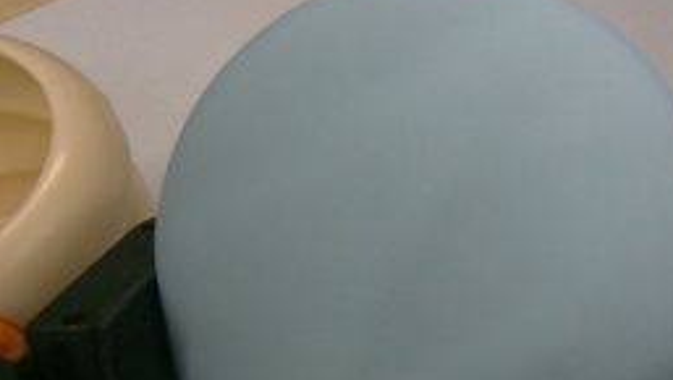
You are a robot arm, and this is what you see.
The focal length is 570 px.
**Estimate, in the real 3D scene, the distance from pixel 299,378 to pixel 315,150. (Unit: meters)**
approximately 0.028 meters

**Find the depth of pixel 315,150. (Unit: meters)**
approximately 0.069 meters

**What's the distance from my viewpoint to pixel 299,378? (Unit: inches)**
approximately 2.7 inches

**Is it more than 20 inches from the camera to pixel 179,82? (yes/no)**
no

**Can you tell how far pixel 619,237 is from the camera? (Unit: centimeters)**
approximately 6.3 centimeters

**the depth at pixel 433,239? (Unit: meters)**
approximately 0.065 meters

